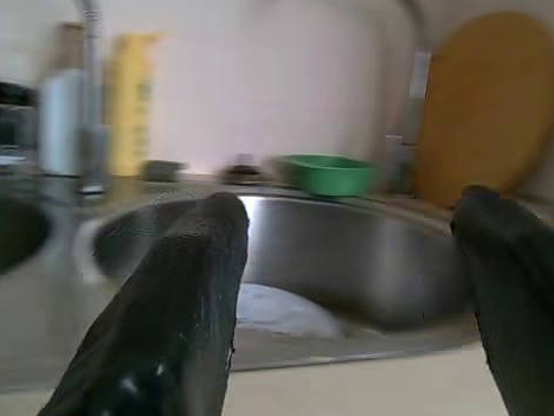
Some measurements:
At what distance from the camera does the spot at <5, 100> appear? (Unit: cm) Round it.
Around 58 centimetres.
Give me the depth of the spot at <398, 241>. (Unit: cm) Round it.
Around 59 centimetres.
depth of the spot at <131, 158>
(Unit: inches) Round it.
Around 25 inches.
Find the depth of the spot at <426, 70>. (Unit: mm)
Around 736 millimetres.
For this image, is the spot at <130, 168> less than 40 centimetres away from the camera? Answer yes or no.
No.
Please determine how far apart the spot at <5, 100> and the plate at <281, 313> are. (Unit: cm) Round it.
Around 42 centimetres.
